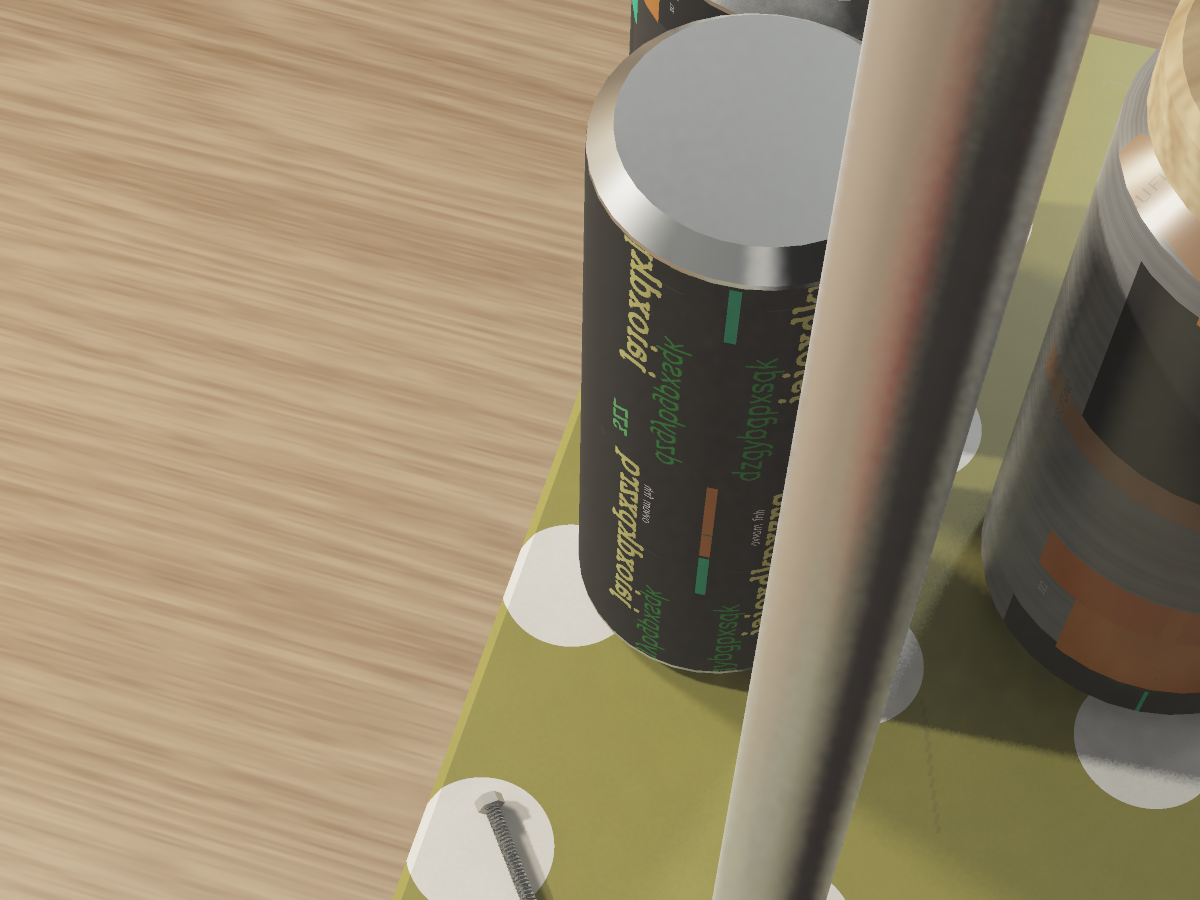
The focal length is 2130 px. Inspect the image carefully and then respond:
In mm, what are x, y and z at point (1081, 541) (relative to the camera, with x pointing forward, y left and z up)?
(375, -85, -16)

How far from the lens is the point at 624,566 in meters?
0.392

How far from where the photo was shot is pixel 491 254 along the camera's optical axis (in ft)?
4.162

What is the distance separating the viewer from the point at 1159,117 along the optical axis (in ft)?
1.015

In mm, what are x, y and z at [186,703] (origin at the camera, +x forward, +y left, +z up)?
(1111, 215, -132)

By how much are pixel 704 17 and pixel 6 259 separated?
0.978 metres

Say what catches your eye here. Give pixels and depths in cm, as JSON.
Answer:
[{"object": "bolt", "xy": [505, 842], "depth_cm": 39.4}]

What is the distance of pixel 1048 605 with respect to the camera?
0.397m

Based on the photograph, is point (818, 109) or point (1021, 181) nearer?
point (1021, 181)

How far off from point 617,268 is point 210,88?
1.061m

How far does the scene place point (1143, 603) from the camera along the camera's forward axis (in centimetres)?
37.6

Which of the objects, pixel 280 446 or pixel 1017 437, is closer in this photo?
pixel 1017 437

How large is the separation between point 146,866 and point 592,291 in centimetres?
79.5

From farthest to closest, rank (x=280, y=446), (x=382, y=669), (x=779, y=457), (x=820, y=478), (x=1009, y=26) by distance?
(x=280, y=446) > (x=382, y=669) > (x=779, y=457) > (x=820, y=478) > (x=1009, y=26)

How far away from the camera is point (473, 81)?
134.0cm

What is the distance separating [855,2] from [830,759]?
0.136 metres

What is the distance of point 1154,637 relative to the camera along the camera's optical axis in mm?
384

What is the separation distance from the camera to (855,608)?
0.775 ft
